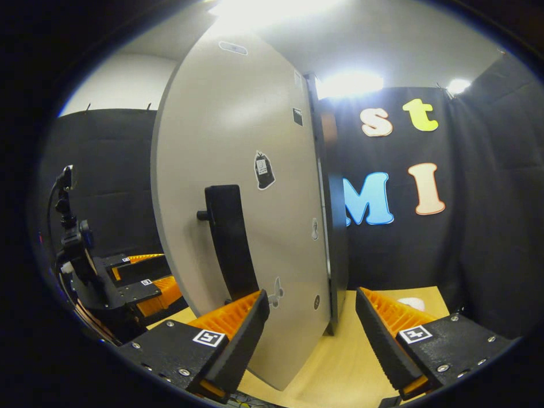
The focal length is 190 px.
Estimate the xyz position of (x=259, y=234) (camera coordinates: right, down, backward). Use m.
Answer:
(-0.015, 0.039, -0.211)

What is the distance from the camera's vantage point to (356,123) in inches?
37.67

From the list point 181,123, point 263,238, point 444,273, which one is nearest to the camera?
point 181,123

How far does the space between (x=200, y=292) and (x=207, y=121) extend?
0.169 m

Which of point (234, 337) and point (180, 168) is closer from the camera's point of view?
point (234, 337)

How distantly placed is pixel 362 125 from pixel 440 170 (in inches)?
22.16

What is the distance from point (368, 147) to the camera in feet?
2.898

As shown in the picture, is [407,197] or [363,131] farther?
[363,131]

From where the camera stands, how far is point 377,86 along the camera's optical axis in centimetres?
92.6

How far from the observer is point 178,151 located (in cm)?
12.8

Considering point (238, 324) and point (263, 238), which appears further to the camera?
point (263, 238)

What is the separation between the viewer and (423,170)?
68.9cm

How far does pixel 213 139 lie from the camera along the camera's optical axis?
0.160 meters

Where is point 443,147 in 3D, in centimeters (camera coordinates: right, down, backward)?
(91.0, -37.2, -62.9)

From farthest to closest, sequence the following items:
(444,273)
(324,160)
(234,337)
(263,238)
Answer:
(444,273), (324,160), (263,238), (234,337)

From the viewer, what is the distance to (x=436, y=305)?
0.390 metres

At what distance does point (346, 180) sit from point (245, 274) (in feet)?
2.947

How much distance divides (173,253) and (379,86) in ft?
5.083

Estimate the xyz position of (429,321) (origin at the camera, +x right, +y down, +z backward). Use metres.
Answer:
(0.087, 0.081, -0.055)

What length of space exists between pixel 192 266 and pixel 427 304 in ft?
2.710

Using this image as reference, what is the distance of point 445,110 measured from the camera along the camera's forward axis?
2.014 ft

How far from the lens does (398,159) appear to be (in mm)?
775

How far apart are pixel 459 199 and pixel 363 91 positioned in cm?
105.3
